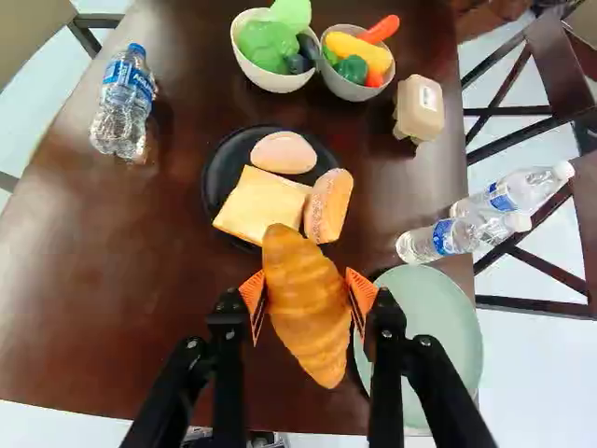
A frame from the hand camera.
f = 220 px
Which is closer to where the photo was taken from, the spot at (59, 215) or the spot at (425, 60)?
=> The spot at (59, 215).
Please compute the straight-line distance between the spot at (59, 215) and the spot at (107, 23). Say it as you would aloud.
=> Sixty-three centimetres.
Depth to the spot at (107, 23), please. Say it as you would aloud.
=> Fifty-seven centimetres.
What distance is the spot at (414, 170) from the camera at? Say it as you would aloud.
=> Forty-nine centimetres.
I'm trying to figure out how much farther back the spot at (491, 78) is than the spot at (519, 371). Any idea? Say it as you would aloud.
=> Fifty-nine centimetres.
